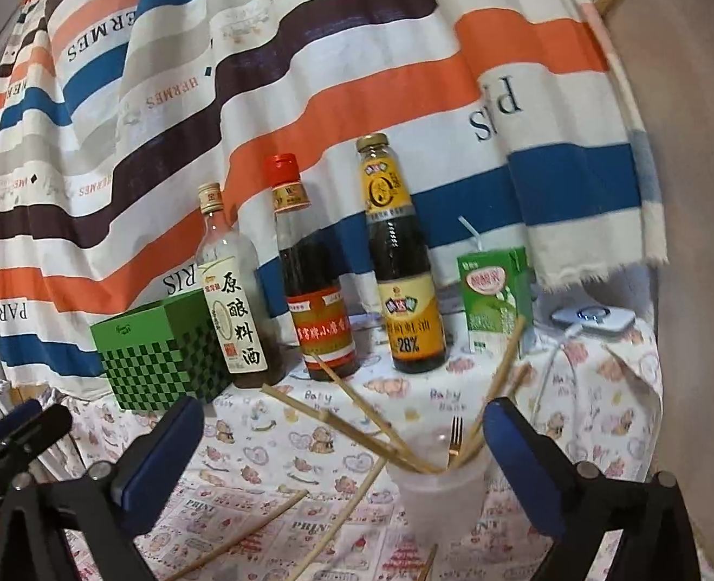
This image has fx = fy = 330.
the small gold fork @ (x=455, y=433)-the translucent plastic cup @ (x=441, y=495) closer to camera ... The translucent plastic cup.
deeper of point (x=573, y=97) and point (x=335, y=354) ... Point (x=335, y=354).
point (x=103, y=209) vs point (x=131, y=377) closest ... Point (x=131, y=377).
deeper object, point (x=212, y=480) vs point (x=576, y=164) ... Point (x=212, y=480).
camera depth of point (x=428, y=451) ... 309 mm.
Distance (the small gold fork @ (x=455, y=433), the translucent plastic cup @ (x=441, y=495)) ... 83 mm.
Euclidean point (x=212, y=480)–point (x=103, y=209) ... 470 mm.
